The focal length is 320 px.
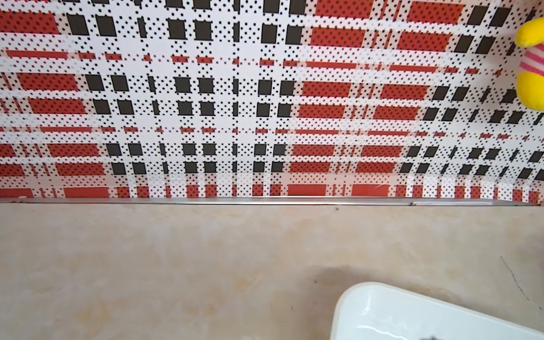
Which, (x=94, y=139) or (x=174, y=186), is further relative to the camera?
(x=174, y=186)

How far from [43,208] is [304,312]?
39.8cm

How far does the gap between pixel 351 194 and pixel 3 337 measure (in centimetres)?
51.1

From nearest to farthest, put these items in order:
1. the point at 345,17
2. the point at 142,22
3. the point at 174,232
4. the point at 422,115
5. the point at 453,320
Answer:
1. the point at 453,320
2. the point at 142,22
3. the point at 345,17
4. the point at 174,232
5. the point at 422,115

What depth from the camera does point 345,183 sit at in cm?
57.2

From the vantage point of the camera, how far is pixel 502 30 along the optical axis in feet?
1.409

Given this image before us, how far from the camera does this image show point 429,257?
1.529 feet

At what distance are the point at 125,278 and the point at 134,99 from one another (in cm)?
21.9

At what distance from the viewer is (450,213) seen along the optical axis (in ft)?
1.771

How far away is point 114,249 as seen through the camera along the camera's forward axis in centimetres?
42.2

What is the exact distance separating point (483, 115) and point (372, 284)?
34.2 cm

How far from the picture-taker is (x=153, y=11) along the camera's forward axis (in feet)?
1.198

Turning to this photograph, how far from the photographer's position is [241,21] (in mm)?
384

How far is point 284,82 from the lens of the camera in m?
0.442

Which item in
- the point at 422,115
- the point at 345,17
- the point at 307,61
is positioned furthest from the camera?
the point at 422,115

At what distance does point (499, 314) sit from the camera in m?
0.404

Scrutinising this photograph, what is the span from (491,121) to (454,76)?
11.9 centimetres

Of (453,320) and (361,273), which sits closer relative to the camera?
(453,320)

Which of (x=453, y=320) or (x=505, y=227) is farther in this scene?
(x=505, y=227)

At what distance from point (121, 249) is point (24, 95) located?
224mm

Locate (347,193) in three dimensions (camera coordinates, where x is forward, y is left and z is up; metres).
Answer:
(0.581, -0.135, -0.040)

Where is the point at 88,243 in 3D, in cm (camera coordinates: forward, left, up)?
(42.7, 24.8, -9.3)

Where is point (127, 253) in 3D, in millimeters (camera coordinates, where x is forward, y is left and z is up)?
(419, 191, -104)
